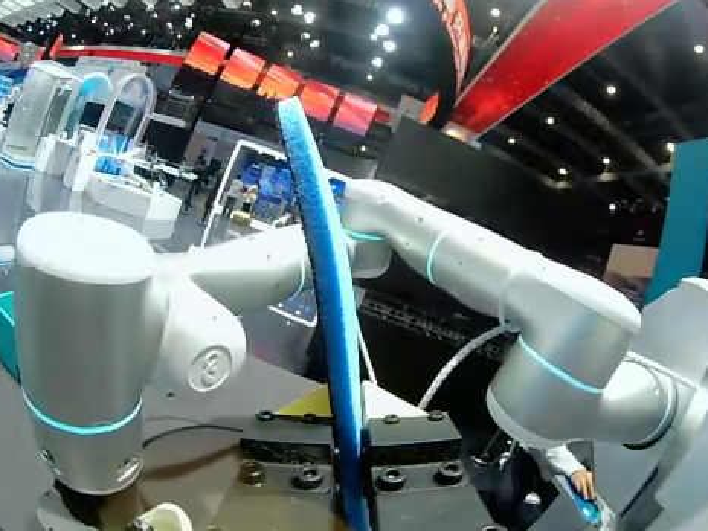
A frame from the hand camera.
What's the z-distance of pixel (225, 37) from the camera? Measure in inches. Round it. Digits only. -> 216
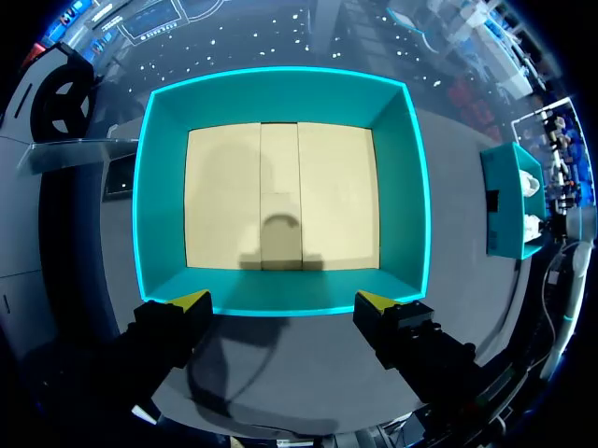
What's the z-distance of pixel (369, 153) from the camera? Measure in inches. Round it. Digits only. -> 13
